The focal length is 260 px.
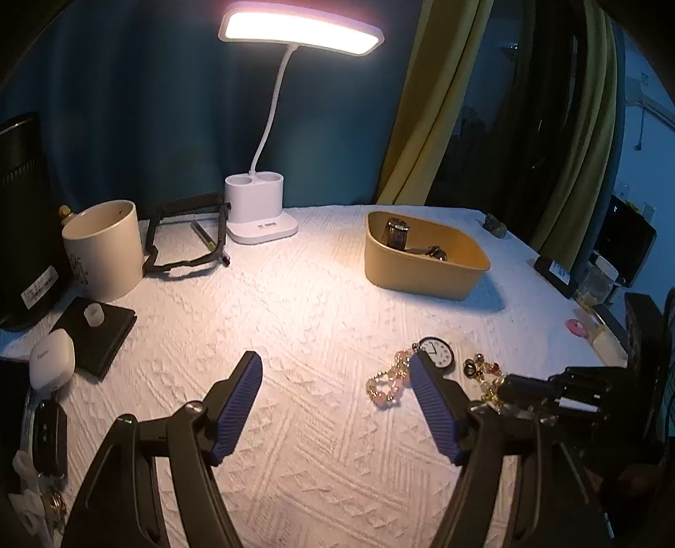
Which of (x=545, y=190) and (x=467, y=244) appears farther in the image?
(x=545, y=190)

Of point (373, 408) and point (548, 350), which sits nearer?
point (373, 408)

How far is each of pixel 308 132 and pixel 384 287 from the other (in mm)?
281

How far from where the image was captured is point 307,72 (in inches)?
11.70

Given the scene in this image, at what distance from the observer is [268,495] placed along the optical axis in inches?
4.71

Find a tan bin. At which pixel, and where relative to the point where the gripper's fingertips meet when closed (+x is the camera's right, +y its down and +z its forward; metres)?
(426, 261), offset (0.102, -0.063, 0.141)

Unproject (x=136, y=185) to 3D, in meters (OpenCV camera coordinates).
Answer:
(-0.319, -0.164, 0.303)

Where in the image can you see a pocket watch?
(438,359)

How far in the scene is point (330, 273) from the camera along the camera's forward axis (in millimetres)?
315

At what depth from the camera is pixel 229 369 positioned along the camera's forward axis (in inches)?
7.41

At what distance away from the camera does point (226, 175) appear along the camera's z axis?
0.373 metres

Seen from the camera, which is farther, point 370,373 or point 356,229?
point 356,229

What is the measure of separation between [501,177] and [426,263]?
3.504 feet

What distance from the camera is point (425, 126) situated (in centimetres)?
39.9

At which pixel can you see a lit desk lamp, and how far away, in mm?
(257, 215), 363 mm

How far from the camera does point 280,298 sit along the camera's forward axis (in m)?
0.265

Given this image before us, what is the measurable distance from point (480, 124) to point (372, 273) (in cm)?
126.6

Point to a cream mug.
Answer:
(103,249)

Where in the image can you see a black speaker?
[21, 219]

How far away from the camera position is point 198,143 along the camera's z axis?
314mm

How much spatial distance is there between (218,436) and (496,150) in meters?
1.379

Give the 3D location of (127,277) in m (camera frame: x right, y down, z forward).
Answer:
(-0.225, -0.011, 0.216)
